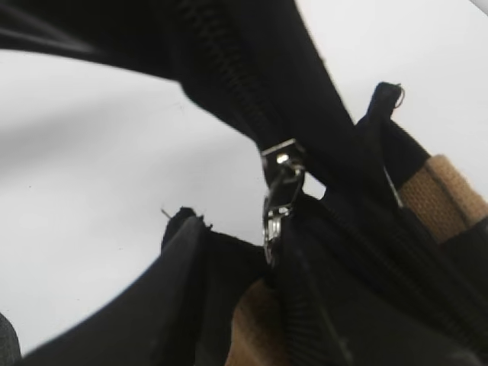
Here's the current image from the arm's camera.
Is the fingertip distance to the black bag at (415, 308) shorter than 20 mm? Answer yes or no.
no
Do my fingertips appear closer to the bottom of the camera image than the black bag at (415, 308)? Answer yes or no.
no
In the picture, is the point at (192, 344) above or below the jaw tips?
below
